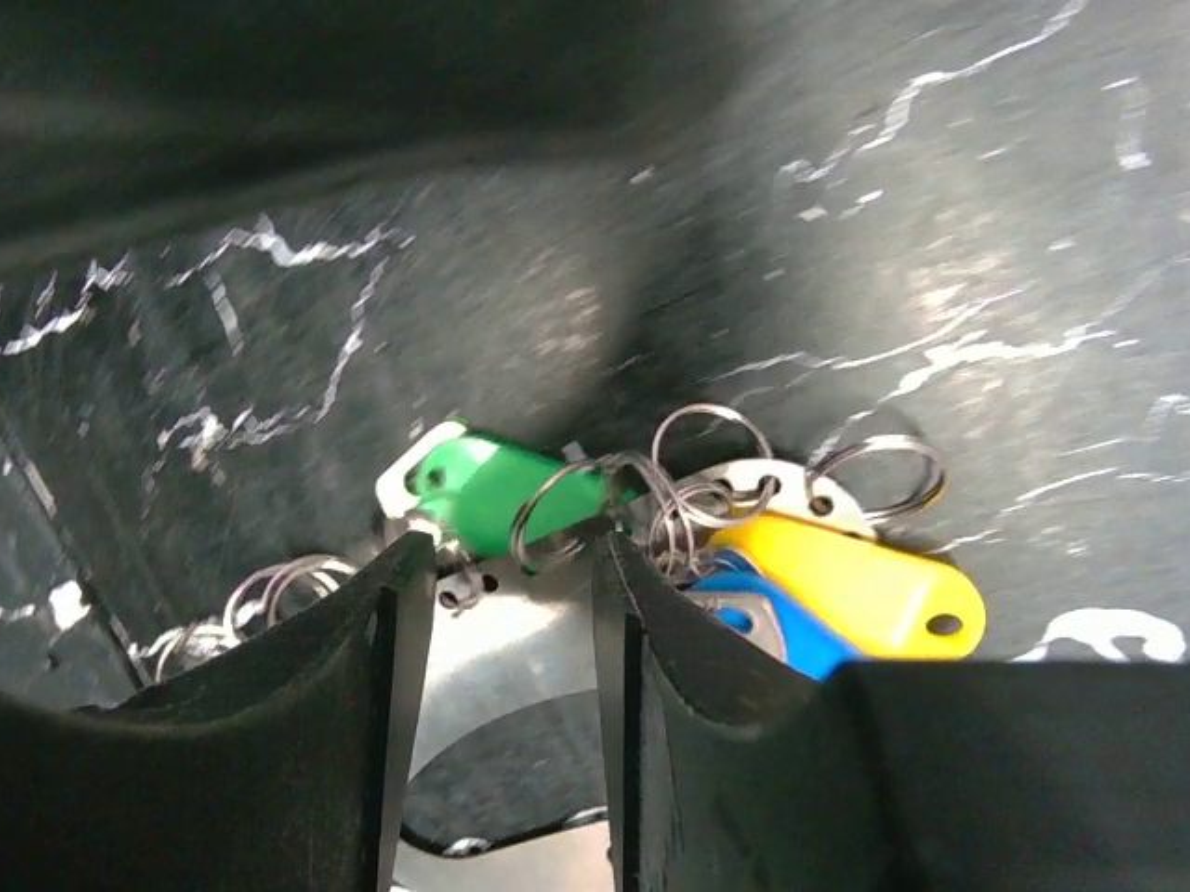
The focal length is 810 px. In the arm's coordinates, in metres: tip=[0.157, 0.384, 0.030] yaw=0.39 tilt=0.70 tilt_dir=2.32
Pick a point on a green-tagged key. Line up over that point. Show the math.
Green-tagged key: pixel (465, 478)
Spot straight below the gripper: (526, 531)
Gap right in the picture ~ -0.012 m
Gap up in the picture ~ 0.009 m
Picture right, in the arm's axes = (cos(yaw), sin(yaw)) = (cos(0.39), sin(0.39)) = (0.925, 0.380)
Picture up, in the arm's axes = (-sin(yaw), cos(yaw)) = (-0.380, 0.925)
Move = gap right * picture right + gap up * picture up = -0.012 * (0.925, 0.380) + 0.009 * (-0.380, 0.925) = (-0.015, 0.004) m
Target = tip + move = (0.157, 0.384) + (-0.015, 0.004) = (0.142, 0.388) m
Length of the move = sqrt((-0.015)**2 + 0.004**2) = 0.016 m
Lined up to begin with (within 0.02 m)? 0.016 < 0.02, so yes
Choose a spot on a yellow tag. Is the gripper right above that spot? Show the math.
Yellow tag: pixel (893, 599)
Spot straight below the gripper: (526, 531)
Gap right in the picture ~ 0.068 m
Gap up in the picture ~ -0.006 m
Picture right, in the arm's axes = (cos(yaw), sin(yaw)) = (cos(0.39), sin(0.39)) = (0.925, 0.380)
Picture up, in the arm's axes = (-sin(yaw), cos(yaw)) = (-0.380, 0.925)
Move = gap right * picture right + gap up * picture up = 0.068 * (0.925, 0.380) + (-0.006) * (-0.380, 0.925) = (0.065, 0.020) m
Target = tip + move = (0.157, 0.384) + (0.065, 0.020) = (0.222, 0.404) m
Length of the move = sqrt(0.065**2 + 0.020**2) = 0.068 m
Lined up (within 0.02 m)? 0.068 >= 0.02, so no
